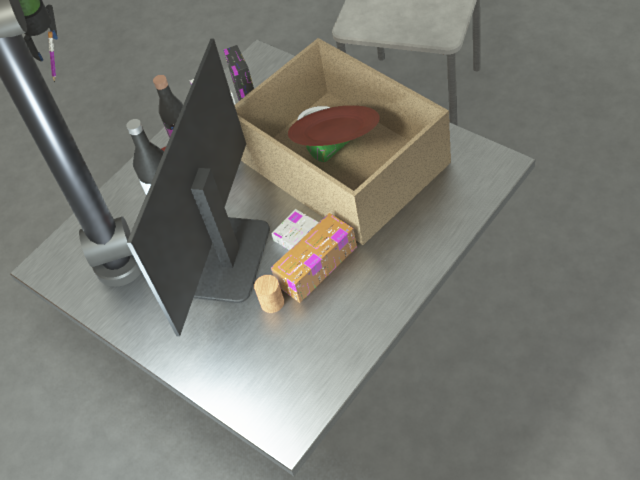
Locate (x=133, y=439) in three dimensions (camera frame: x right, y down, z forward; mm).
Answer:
(-568, 608, 2781)

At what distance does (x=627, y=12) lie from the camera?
3.57m

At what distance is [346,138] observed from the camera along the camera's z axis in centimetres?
196.0

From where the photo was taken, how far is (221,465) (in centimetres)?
268.9

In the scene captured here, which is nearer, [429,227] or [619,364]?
[429,227]

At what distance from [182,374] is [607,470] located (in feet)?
4.28

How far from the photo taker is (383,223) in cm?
201.7

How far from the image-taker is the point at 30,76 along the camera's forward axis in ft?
5.32

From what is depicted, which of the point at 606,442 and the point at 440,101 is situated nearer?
the point at 606,442

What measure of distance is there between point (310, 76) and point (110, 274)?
2.209 feet

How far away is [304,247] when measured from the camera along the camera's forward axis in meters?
1.93

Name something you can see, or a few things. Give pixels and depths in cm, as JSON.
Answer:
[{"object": "cylinder", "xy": [269, 293], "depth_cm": 187.5}, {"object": "box", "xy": [293, 229], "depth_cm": 201.7}]

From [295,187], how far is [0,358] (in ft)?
4.87

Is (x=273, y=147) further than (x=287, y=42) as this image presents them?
No

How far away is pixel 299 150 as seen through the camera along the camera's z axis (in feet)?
7.18

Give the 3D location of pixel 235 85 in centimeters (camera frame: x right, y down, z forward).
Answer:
(-20.6, -37.7, 222.6)

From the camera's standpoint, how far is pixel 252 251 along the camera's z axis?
6.628ft

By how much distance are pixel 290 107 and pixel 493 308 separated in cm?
105.0
